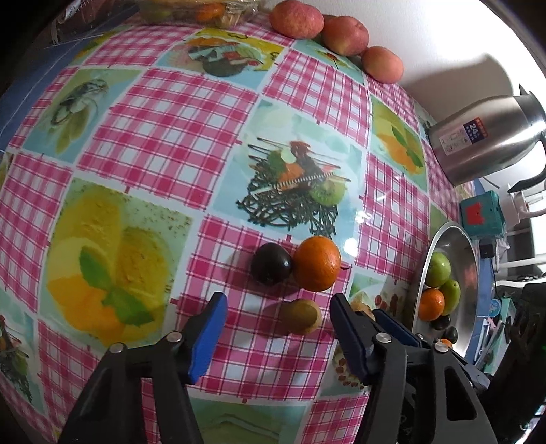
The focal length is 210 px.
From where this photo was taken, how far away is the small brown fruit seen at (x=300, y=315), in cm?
roughly 12.6 centimeters
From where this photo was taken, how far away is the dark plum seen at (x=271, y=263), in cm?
roughly 12.4 centimeters
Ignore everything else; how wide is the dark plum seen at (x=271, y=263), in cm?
roughly 2.6 centimeters
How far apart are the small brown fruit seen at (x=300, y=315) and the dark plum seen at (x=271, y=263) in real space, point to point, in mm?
roughly 39 millimeters
